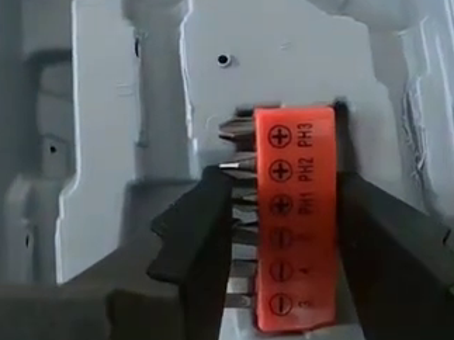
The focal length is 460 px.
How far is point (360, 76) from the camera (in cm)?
10.9
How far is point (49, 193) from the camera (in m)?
0.111
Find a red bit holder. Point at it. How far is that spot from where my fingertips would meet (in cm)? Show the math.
Where the fingertips would meet: pixel (286, 192), depth ≈ 11.0 cm
Red bit holder: pixel (293, 208), depth ≈ 9.1 cm
Ahead = object depth − fingertip depth = 9.1 − 11.0 = -1.9 cm
Right of the fingertips ≈ 0.0 cm
Down from the fingertips ≈ 0.0 cm
Distance = √(ahead² + right² + down²) = √((-1.9)² + 0.0² + 0.0²) = 1.9 cm
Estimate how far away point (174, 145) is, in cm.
11.0
